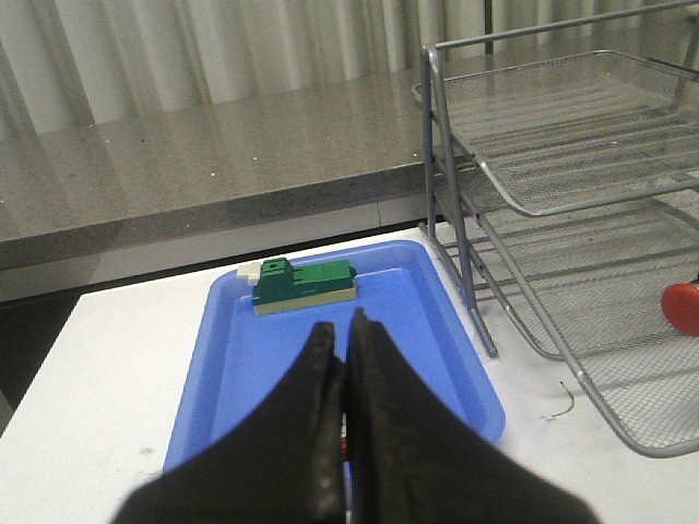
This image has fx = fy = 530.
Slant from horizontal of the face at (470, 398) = 63 deg
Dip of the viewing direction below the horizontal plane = 30 deg
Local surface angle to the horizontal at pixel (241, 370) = 1 deg
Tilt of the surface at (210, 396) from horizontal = 63 deg
